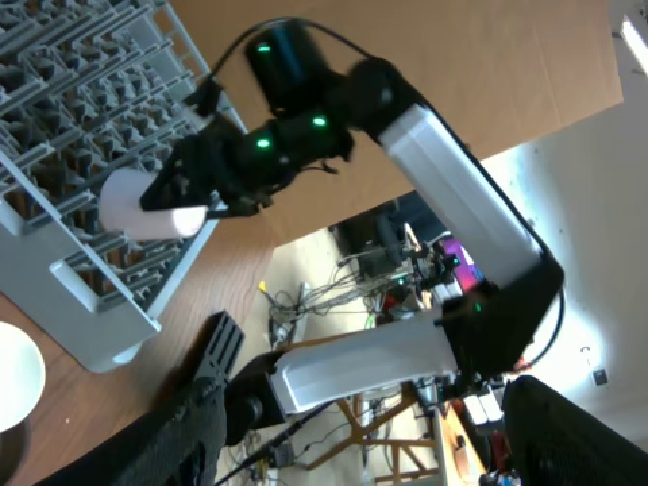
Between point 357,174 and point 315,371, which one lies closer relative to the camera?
point 315,371

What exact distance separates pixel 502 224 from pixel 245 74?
647mm

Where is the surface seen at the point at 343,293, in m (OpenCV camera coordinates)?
(0.162, 0.398, 3.456)

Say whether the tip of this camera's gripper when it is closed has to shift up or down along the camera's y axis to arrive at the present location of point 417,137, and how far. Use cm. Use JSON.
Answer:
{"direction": "up", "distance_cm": 12.9}

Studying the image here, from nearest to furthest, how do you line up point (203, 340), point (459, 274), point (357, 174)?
1. point (203, 340)
2. point (357, 174)
3. point (459, 274)

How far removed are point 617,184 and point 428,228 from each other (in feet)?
5.446

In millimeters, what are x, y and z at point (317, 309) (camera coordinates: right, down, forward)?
(-36, 494, 3261)

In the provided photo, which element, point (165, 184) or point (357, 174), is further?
point (357, 174)

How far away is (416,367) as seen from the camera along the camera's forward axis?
0.441 metres

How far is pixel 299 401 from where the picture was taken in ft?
1.591

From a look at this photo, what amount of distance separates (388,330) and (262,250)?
53.7cm

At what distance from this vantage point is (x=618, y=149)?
330.8cm

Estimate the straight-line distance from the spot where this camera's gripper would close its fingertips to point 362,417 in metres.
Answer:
2.765

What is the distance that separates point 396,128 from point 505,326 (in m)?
0.208

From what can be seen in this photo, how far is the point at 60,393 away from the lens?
447 mm

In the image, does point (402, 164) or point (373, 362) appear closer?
point (402, 164)

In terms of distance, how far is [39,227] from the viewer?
401mm

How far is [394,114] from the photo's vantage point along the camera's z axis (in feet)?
1.273

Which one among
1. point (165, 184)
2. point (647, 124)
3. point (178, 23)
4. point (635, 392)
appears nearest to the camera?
point (165, 184)

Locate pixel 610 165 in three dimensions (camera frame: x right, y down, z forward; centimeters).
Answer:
(234.0, -63.3, 336.5)

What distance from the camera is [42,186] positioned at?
51.5 centimetres

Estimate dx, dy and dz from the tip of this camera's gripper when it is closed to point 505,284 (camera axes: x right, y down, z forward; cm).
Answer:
(16.3, 0.5, 30.3)

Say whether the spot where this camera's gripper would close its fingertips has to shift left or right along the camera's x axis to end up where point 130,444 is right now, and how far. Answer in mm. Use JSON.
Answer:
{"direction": "left", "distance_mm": 36}

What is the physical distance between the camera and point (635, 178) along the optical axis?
3.375 m

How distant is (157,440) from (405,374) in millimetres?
409

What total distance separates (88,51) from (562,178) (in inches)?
144.25

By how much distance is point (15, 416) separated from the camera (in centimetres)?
32.2
